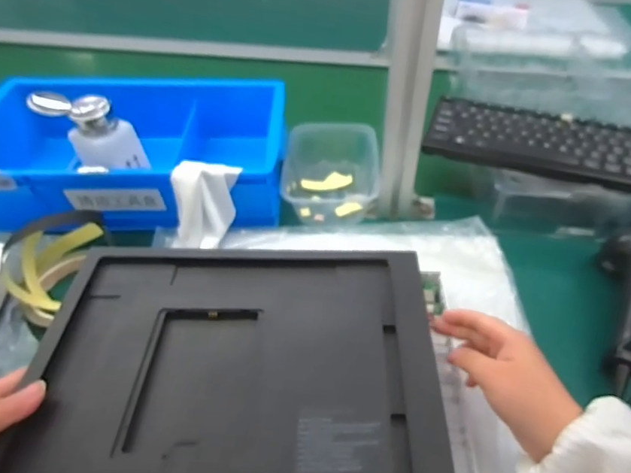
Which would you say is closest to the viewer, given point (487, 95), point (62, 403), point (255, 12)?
point (62, 403)

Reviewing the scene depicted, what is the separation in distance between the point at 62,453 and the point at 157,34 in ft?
6.534

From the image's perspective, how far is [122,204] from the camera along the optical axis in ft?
1.706

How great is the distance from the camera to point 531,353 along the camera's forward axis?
0.276 m

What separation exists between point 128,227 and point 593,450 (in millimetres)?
489

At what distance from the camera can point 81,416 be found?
0.301 metres

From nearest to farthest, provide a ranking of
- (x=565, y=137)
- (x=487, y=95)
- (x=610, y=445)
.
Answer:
(x=610, y=445) → (x=565, y=137) → (x=487, y=95)

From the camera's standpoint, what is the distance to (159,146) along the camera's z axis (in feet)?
1.944

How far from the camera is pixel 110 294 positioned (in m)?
0.386

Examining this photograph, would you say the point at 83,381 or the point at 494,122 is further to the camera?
the point at 494,122

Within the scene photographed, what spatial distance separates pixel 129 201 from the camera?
1.706 feet

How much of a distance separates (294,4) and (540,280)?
2053 mm

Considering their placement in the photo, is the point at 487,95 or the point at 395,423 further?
the point at 487,95

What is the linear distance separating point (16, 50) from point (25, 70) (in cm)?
7.3

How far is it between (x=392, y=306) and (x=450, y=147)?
0.833ft

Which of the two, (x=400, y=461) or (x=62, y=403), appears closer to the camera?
(x=400, y=461)

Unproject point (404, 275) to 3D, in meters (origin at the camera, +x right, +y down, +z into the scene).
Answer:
(0.083, 0.037, 0.380)

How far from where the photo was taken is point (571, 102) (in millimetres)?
637

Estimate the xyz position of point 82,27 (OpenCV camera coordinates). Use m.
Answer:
(-0.820, -0.733, 1.725)

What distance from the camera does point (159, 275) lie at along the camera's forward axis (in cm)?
40.3

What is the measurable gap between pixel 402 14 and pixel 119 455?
40.4 cm

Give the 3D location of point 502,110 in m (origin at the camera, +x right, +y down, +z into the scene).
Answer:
(0.249, -0.163, 0.557)

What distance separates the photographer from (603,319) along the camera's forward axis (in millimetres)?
417
